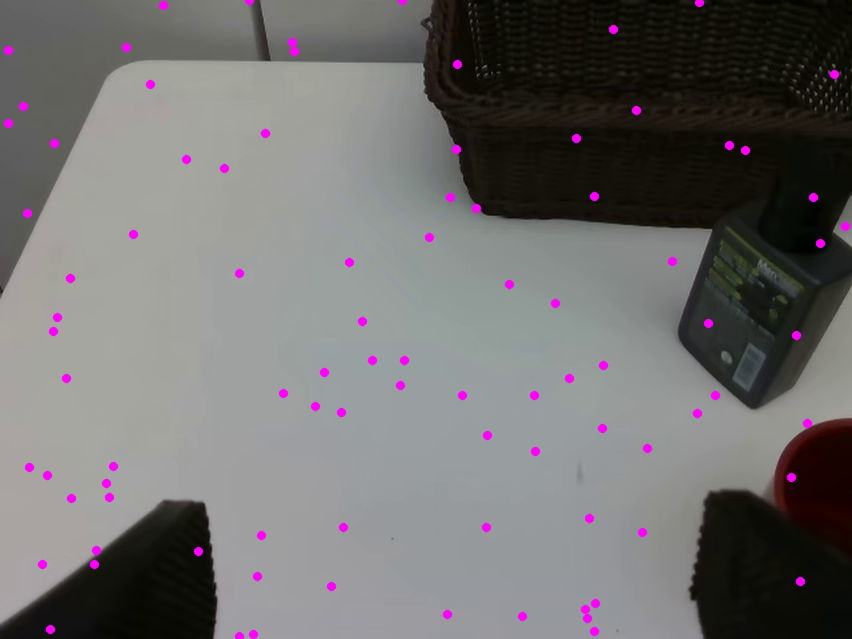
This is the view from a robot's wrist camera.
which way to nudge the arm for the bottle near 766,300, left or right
right
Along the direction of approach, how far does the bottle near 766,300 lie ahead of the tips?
277 millimeters
